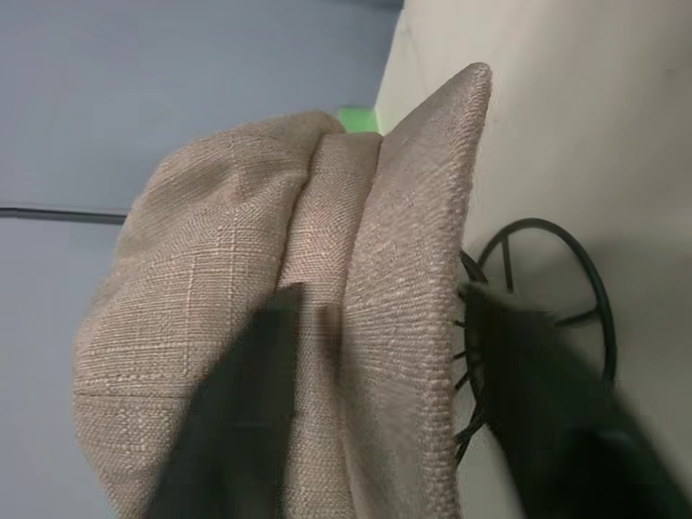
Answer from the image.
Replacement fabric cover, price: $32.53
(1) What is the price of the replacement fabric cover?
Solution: $32.53
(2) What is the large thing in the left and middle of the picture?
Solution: It is a beige woven fabric item that looks like a hat.
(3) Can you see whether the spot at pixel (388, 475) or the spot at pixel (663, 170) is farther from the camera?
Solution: the spot at pixel (663, 170)
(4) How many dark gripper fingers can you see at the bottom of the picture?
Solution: There are two dark gripper fingers.
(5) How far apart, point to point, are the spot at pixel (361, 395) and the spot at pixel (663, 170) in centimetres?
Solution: approx. 14.6 cm
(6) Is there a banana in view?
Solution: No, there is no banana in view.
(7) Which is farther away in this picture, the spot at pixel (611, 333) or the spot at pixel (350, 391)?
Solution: the spot at pixel (611, 333)
